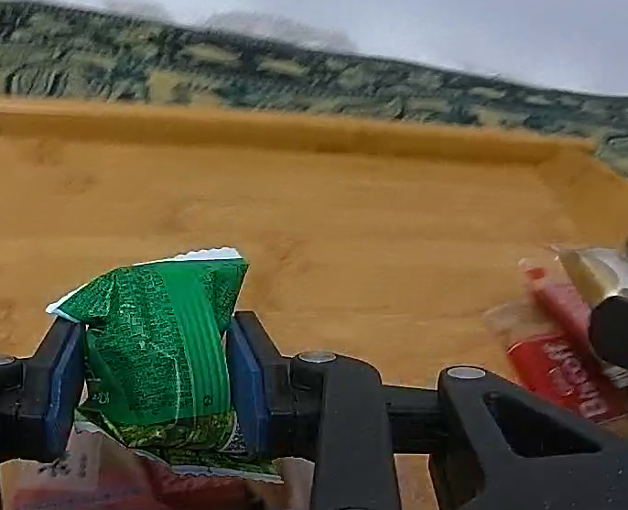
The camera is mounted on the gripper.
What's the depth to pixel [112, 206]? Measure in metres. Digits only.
0.283
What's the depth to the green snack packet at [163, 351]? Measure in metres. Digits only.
0.135
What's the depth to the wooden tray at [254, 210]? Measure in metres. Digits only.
0.302
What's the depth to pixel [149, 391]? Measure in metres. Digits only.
0.132
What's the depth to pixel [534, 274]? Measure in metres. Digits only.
0.308
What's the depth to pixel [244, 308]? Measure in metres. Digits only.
0.258
